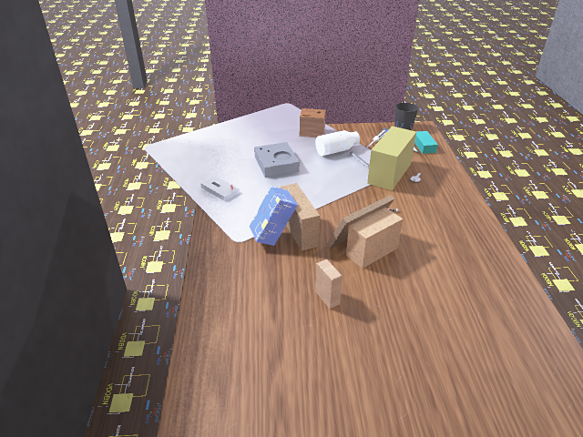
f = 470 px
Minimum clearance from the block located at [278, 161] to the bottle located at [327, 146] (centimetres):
7 cm
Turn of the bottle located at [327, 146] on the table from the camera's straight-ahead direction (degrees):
66°
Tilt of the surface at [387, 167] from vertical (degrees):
0°
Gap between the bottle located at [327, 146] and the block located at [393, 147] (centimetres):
7 cm
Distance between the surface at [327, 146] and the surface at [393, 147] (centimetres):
17 cm
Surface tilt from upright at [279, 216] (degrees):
0°
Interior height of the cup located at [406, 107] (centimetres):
5 cm
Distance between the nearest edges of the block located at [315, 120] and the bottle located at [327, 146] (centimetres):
5 cm
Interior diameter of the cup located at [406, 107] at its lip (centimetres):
5 cm
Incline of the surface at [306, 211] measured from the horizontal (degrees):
0°
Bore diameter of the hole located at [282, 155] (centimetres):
4 cm
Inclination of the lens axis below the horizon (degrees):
38°
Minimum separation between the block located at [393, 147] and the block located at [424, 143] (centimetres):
6 cm
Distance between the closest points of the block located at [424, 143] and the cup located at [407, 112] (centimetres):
4 cm
